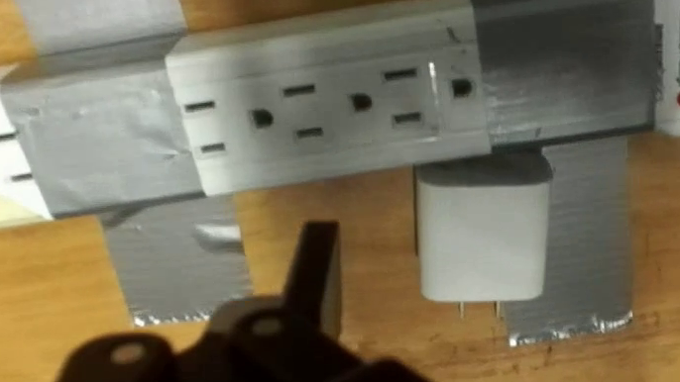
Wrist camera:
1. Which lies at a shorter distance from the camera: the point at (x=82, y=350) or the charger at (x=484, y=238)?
point at (x=82, y=350)
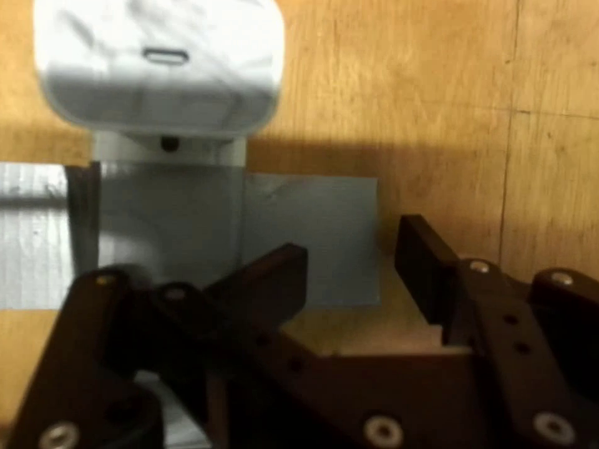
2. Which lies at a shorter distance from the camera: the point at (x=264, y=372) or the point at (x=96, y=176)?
point at (x=264, y=372)
